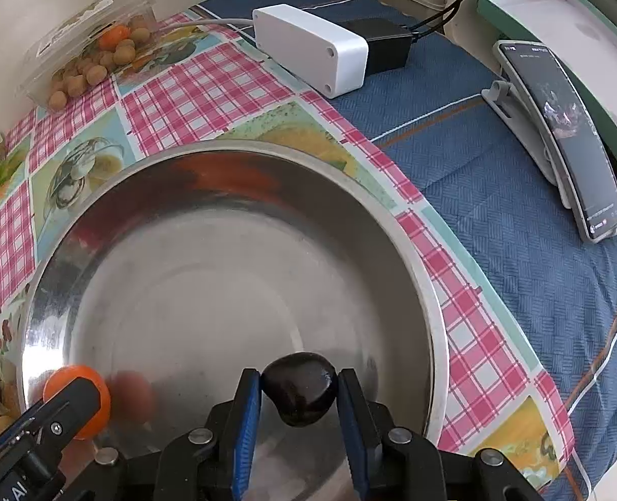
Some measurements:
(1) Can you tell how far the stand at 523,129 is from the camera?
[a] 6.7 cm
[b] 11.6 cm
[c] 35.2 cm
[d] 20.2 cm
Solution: d
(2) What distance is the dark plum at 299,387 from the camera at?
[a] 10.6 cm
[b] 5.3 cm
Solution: a
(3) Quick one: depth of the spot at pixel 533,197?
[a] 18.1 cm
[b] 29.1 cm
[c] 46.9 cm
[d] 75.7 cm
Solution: a
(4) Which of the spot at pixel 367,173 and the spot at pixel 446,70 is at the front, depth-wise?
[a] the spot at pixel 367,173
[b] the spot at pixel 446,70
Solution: a
